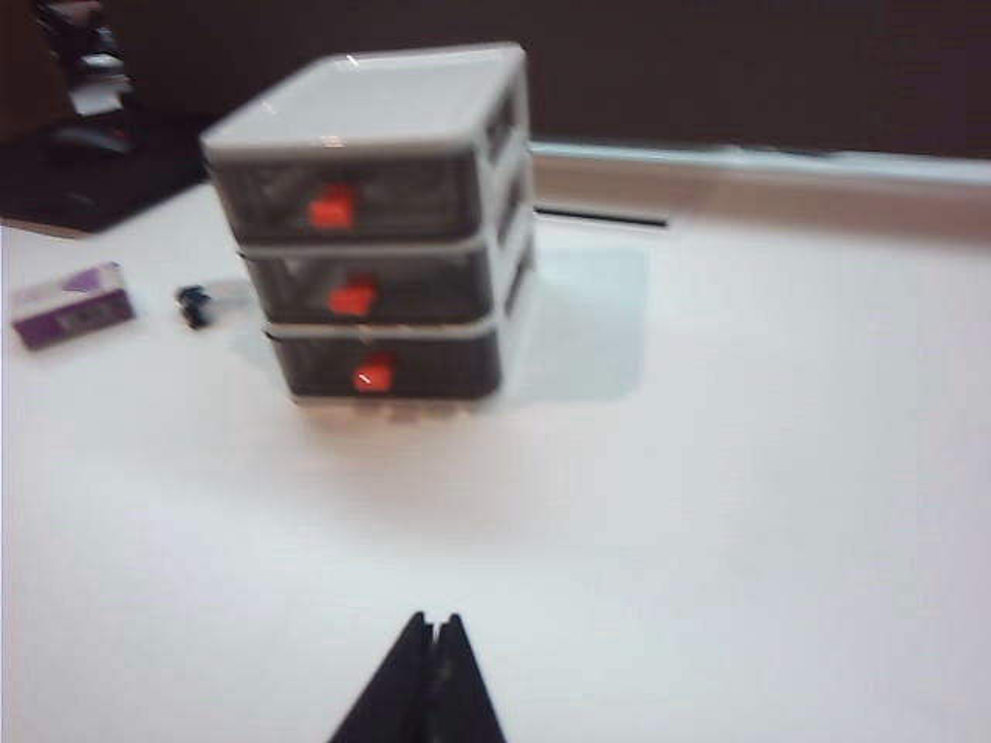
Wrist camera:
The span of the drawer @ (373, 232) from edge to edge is 3.7cm.
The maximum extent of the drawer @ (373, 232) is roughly 12.5cm.
